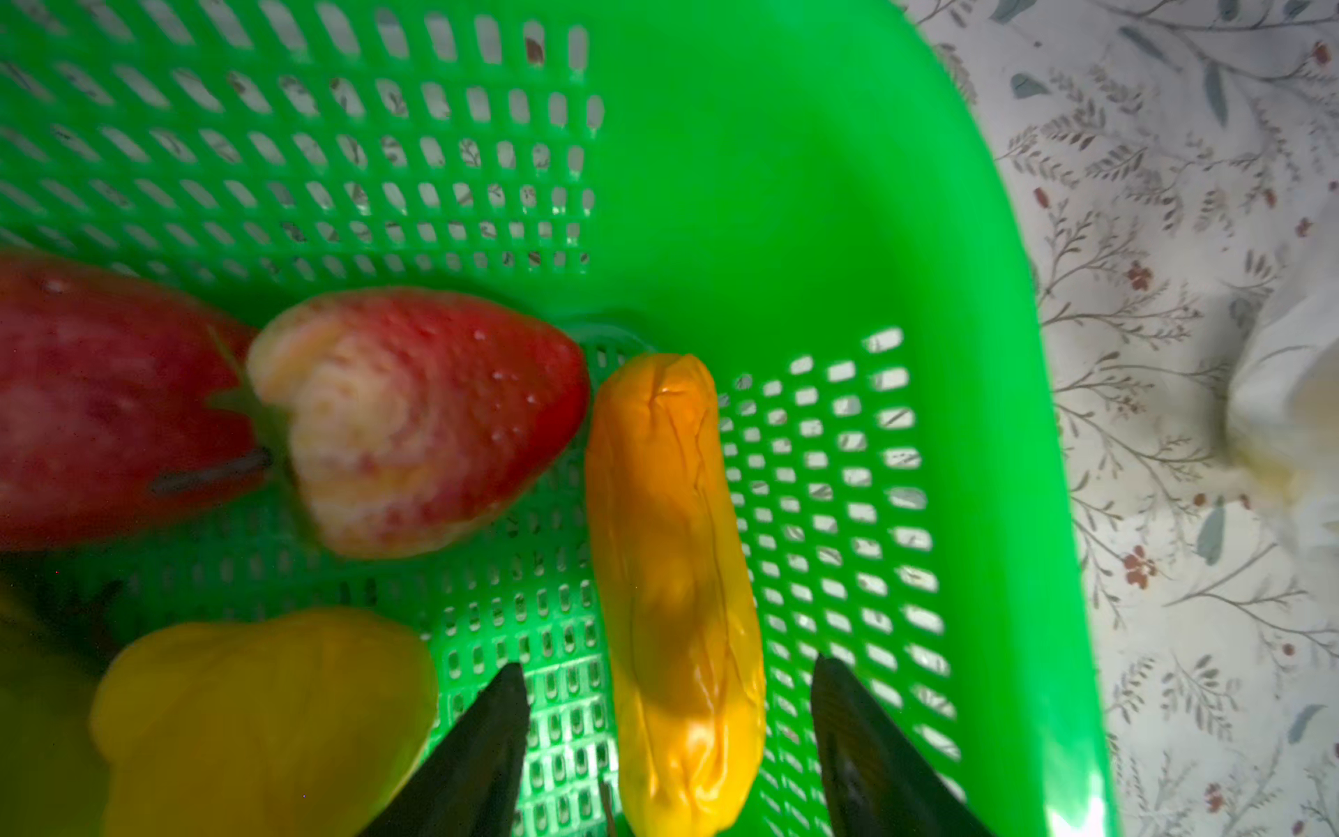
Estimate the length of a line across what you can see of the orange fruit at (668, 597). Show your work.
Real span ≈ 4.1 cm
Edge pixels: (601, 606), (751, 587)
Span in pixels = √((751 − 601)² + (606 − 587)²) = 151 px
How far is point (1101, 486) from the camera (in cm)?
20.9
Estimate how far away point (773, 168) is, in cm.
9.3
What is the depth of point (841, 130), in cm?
8.2
